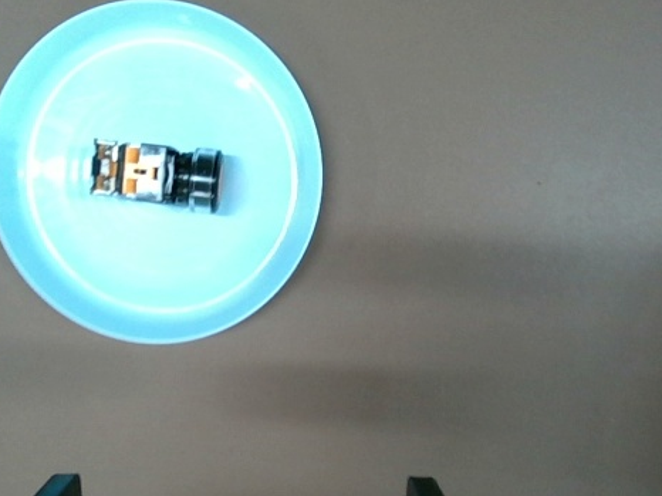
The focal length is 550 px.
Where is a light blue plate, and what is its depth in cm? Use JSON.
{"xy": [152, 71], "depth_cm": 30.6}
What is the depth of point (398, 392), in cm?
34.1
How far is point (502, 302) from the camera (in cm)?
33.2
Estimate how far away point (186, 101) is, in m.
0.309
